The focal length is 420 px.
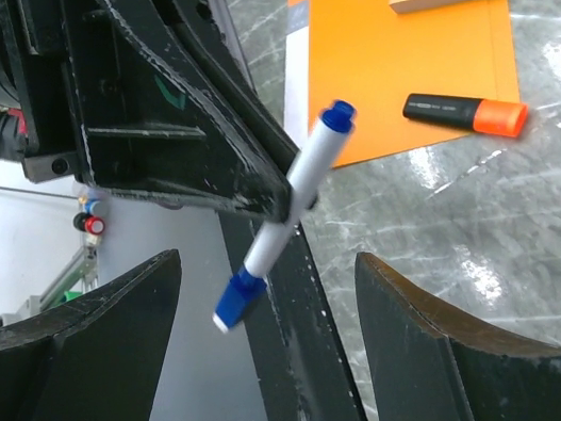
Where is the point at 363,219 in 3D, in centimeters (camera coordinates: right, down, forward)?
(8.3, 0.9, 42.0)

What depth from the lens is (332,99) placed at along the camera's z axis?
47.1cm

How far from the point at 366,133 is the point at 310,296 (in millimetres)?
181

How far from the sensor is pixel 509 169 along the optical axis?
331 millimetres

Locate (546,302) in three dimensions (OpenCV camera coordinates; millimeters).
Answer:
(190, 65, 296)

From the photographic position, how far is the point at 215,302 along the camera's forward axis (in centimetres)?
55.4

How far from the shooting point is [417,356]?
78mm

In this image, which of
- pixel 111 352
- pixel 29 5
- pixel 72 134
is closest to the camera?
pixel 111 352

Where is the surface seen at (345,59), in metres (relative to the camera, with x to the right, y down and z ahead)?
(0.073, -0.171, 0.470)

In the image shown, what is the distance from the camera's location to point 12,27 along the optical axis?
0.461 ft

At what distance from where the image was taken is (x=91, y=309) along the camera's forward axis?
0.295 feet

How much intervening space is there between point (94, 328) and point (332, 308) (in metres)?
0.362

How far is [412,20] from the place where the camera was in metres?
0.418

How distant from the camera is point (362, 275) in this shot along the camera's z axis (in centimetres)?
13.5

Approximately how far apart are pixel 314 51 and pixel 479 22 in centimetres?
19.3

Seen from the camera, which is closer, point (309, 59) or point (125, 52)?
point (125, 52)

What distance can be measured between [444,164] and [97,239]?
0.732m

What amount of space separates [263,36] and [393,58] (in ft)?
0.781

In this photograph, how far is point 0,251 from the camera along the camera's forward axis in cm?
220.3

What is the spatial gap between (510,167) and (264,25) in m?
0.411

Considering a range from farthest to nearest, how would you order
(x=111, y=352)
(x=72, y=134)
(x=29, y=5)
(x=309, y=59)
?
(x=309, y=59) → (x=72, y=134) → (x=29, y=5) → (x=111, y=352)

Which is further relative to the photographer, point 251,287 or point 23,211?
point 23,211

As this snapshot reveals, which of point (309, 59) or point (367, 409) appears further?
point (309, 59)
